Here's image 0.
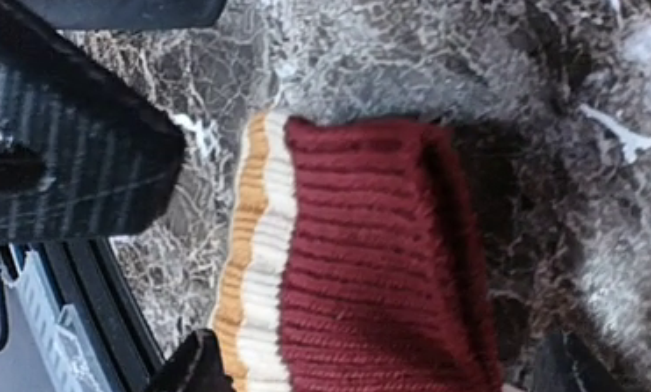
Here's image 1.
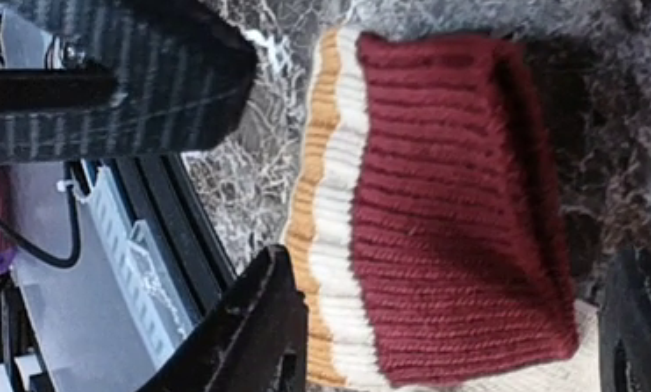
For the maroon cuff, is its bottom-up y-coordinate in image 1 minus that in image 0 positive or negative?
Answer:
Positive
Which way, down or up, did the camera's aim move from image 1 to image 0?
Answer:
Up
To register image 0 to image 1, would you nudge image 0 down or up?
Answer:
Up
